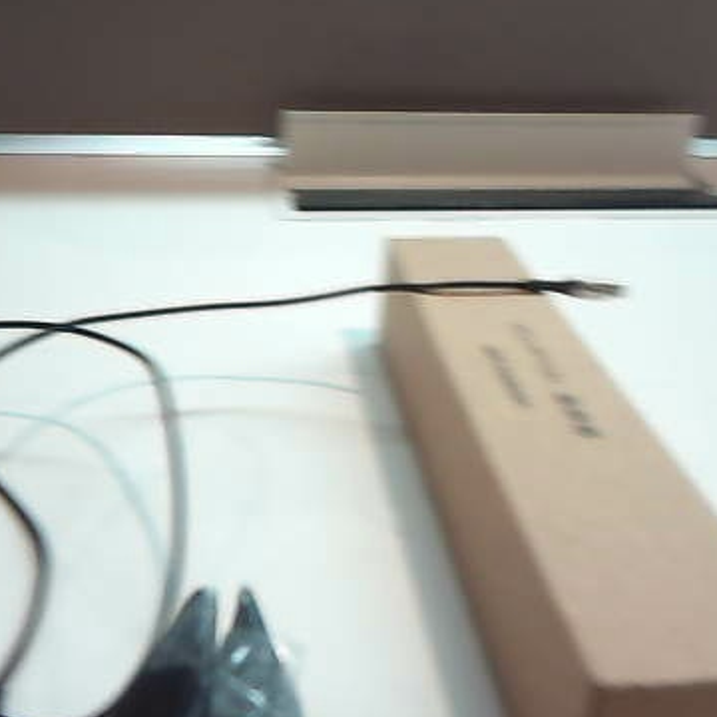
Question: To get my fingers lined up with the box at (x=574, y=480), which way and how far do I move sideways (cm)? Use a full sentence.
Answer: For the fingers to line up with the box at (x=574, y=480), the hand should shift 9.4 cm right.

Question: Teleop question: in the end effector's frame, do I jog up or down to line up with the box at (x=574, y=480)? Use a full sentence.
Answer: For pointing at the box at (x=574, y=480), the required vertical shift in the end effector's frame is down.

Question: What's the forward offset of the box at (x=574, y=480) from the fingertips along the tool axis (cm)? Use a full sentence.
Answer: To be level with the box at (x=574, y=480), the gripper must still advance 16.3 cm.

